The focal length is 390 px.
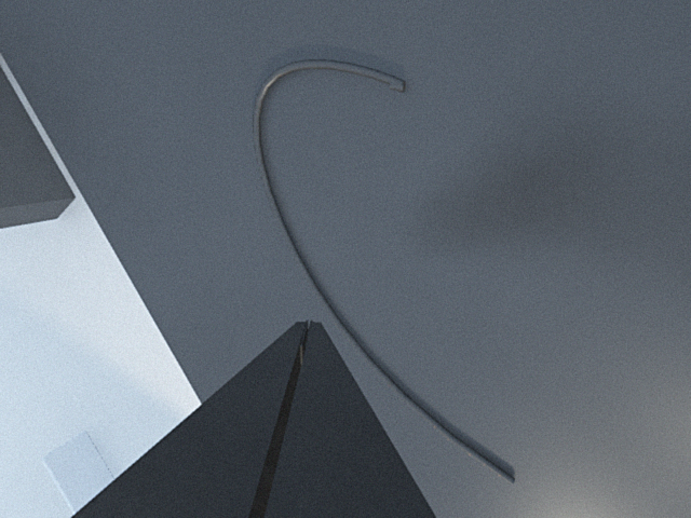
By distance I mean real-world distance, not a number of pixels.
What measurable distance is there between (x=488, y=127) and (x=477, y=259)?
54mm

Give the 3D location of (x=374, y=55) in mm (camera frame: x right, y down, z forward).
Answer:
(12, -85, 163)

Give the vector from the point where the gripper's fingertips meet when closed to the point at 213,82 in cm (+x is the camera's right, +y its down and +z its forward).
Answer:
(-5.7, -11.4, 7.6)

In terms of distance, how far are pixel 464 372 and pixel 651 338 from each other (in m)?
0.074

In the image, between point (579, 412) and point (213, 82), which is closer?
point (579, 412)

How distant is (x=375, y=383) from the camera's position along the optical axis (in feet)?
0.689

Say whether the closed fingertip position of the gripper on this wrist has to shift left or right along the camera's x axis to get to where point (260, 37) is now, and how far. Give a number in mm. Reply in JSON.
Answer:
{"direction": "left", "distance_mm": 28}

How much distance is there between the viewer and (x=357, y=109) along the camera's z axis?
0.173 meters

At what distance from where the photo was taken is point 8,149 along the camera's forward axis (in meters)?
1.377

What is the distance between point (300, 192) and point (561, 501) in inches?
7.60

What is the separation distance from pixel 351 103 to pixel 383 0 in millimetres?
40

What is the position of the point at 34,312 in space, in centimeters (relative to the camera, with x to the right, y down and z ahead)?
(-151.3, 26.0, 189.4)

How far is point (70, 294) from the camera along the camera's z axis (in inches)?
67.29

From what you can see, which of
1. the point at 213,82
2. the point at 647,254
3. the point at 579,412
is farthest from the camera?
the point at 213,82

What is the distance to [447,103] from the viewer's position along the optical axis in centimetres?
15.6

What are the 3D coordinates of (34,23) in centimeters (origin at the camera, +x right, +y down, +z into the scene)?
(-19.6, -14.8, 24.5)

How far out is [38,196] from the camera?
139.3 centimetres

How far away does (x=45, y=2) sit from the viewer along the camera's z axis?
23.6 cm

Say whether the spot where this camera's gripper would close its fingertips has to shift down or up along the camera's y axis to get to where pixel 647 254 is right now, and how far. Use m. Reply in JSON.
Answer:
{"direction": "up", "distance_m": 0.024}

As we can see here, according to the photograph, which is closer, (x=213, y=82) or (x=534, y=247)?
(x=534, y=247)

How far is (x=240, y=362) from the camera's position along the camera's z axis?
251 millimetres

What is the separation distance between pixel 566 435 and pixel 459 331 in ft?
0.210

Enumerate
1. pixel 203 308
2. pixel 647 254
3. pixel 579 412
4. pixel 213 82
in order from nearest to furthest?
1. pixel 647 254
2. pixel 579 412
3. pixel 213 82
4. pixel 203 308

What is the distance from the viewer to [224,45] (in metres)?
0.192

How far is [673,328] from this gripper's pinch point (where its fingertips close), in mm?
135

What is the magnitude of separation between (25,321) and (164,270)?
7.472ft
